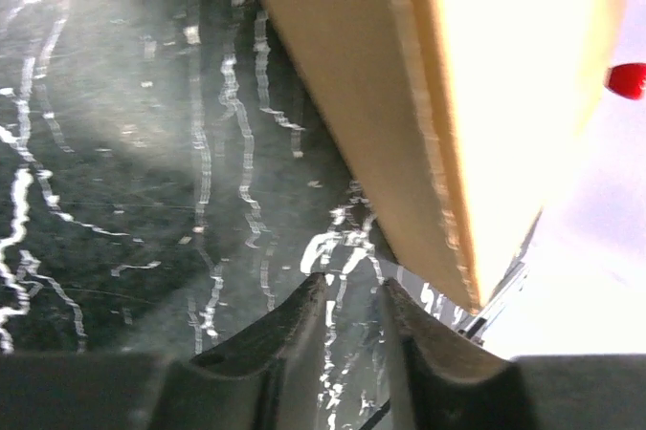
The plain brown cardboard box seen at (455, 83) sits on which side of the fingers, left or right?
right
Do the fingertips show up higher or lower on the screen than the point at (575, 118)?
lower
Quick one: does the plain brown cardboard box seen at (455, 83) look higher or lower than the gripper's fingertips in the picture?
higher
